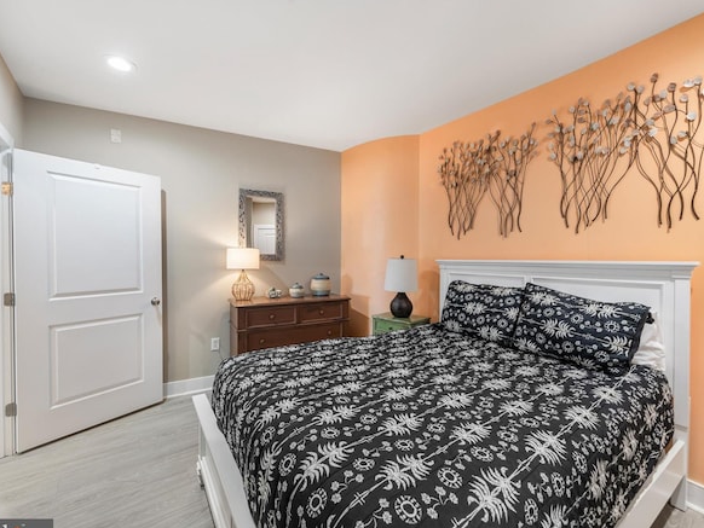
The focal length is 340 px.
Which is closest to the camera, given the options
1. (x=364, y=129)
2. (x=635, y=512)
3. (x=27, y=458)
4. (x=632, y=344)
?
(x=635, y=512)

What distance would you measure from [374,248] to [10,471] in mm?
3123

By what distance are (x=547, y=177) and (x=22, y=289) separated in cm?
366

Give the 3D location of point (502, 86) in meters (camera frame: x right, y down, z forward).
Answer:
(1.09, -1.30, 2.45)

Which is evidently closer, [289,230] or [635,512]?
[635,512]

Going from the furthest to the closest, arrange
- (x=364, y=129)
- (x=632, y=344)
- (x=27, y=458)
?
(x=364, y=129)
(x=27, y=458)
(x=632, y=344)

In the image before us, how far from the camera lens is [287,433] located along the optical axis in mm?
1118

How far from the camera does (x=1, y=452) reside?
2.12 meters

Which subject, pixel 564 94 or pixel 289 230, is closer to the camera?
pixel 564 94

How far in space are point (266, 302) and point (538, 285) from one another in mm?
2218

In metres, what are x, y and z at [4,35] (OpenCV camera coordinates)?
(-1.93, -1.27, 1.81)

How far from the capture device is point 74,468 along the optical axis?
204 centimetres

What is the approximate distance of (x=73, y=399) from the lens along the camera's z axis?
7.93 feet

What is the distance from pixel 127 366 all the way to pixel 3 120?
74.0 inches

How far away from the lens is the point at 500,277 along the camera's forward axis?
2.61 metres

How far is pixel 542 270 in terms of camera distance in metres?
2.35

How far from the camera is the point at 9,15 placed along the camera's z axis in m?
1.67

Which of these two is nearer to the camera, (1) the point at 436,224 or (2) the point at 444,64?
(2) the point at 444,64

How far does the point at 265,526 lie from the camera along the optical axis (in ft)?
3.38

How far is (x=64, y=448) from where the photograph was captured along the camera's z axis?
2.24 metres

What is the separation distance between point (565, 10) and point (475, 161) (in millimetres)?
1270

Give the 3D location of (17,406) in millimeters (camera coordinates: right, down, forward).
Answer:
(-2190, 933, 2174)

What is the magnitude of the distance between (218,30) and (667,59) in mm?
2475
